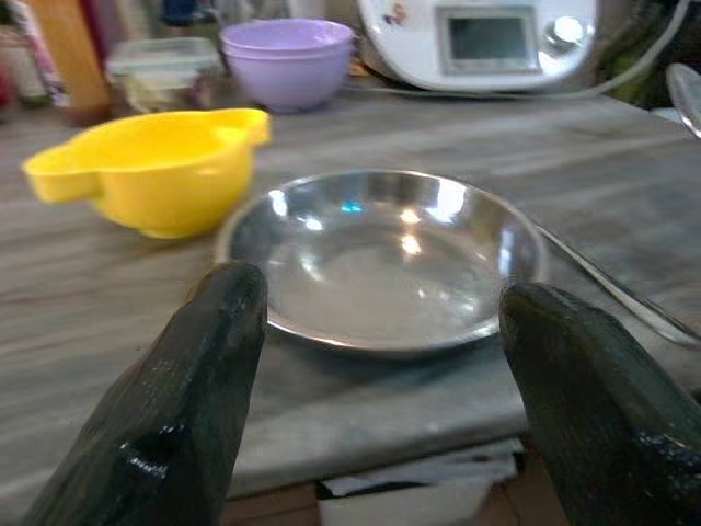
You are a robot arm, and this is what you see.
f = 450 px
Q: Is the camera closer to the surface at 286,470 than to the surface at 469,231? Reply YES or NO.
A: YES
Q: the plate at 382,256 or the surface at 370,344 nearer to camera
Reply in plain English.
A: For the plate at 382,256 versus the surface at 370,344, closer to the camera is the surface at 370,344.
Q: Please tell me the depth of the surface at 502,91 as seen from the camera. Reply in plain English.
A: Judging by eye, the surface at 502,91 is 53.1 centimeters from the camera.
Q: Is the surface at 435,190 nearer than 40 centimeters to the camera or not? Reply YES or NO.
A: YES
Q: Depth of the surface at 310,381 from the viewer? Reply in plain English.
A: From the viewpoint of this photo, the surface at 310,381 is 19.1 centimeters away.
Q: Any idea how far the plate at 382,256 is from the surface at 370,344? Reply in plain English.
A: The Euclidean distance from the plate at 382,256 to the surface at 370,344 measures 9.7 centimeters.
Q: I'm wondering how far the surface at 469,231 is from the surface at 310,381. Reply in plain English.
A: The direct distance between the surface at 310,381 and the surface at 469,231 works out to 13.0 centimeters.
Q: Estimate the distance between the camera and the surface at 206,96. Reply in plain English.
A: The surface at 206,96 is at a depth of 47.5 centimeters.
